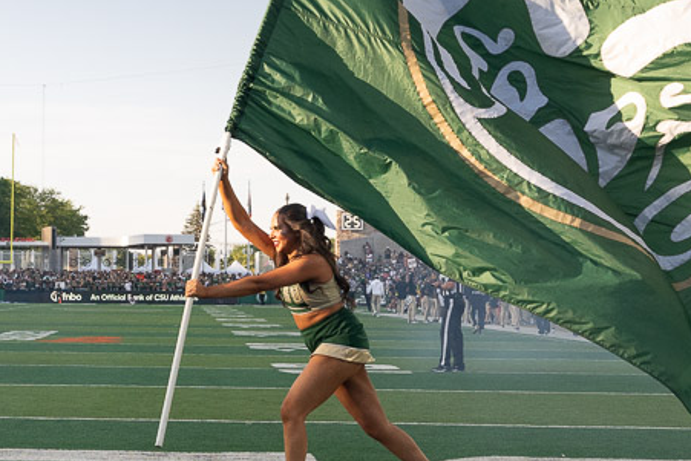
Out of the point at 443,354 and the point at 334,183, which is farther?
the point at 443,354

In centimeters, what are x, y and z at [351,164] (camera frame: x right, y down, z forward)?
(3, -33, 654)

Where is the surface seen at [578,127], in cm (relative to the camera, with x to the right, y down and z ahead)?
(113, -50, 647)

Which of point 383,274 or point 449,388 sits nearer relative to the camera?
point 449,388

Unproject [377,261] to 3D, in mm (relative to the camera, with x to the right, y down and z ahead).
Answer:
(1789, 1698, 75065)

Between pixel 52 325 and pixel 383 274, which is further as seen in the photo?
pixel 383 274

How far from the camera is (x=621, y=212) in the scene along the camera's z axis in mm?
6367

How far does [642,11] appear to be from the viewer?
648 cm

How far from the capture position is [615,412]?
1329cm

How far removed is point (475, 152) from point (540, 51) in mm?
611

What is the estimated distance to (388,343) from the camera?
2682 cm

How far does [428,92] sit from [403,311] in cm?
4087

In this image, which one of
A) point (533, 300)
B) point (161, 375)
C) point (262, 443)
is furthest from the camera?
point (161, 375)

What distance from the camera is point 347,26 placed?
21.7 feet

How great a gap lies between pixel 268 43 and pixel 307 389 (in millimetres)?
1752

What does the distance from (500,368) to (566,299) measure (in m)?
13.9

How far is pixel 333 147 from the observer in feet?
21.6

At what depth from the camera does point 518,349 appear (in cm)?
2495

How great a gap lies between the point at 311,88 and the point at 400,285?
4077 cm

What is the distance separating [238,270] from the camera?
64905 mm

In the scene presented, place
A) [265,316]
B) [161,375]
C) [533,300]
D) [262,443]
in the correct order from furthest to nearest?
[265,316] > [161,375] > [262,443] > [533,300]

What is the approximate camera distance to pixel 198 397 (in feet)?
45.2

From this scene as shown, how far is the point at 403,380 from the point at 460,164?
10.9 meters
